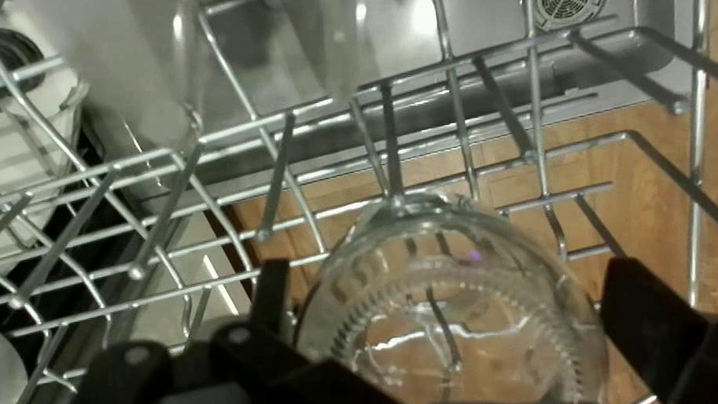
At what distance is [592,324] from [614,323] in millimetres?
16

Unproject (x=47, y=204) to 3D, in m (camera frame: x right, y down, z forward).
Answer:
(-0.146, 0.001, 0.267)

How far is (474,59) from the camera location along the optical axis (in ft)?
0.743

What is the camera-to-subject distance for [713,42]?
0.811m

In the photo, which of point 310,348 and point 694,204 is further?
point 694,204

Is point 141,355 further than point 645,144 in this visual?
No

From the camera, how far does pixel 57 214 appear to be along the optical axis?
33.0cm

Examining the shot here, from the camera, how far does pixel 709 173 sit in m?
0.908

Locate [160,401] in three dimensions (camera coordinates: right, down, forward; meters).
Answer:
(-0.036, 0.036, 0.103)

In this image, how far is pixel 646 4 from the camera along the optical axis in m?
0.593

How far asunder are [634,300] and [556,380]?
0.028 metres

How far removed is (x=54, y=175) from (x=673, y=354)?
292 millimetres

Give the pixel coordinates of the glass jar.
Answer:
[448, 310]

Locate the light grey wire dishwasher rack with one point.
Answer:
[165, 156]

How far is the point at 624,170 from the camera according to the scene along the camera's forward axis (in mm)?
900

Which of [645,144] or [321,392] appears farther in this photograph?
[645,144]

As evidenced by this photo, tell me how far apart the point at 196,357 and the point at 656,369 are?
4.07 inches

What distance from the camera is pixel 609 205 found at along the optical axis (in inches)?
36.94

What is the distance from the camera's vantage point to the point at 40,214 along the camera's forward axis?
1.029ft
